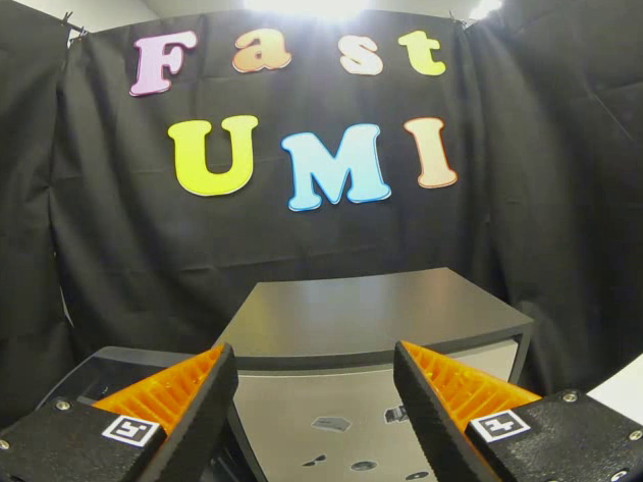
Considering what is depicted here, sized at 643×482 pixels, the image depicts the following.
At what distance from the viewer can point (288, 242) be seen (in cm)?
113.2

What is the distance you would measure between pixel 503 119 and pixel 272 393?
3.824 feet

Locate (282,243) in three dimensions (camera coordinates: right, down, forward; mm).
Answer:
(-131, 9, 1130)

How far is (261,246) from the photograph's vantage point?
1.118 metres

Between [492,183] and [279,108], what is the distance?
2.742ft

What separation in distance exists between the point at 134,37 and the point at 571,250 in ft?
5.965

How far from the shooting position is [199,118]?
107.2 cm

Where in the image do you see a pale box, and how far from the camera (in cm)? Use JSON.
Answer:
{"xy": [352, 400], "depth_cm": 32.0}

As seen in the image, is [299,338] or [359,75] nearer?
[299,338]

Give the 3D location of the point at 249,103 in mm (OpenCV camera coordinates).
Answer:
(-266, -570, 1101)

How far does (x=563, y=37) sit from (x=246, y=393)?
122.6 centimetres

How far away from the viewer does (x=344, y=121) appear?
1.112m

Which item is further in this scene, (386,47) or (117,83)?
(386,47)

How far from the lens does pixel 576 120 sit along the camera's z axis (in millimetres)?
679

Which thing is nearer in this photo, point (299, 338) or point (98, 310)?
point (299, 338)

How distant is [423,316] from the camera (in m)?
0.384

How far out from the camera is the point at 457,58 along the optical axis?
1117 mm

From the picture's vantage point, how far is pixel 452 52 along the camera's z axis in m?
1.121
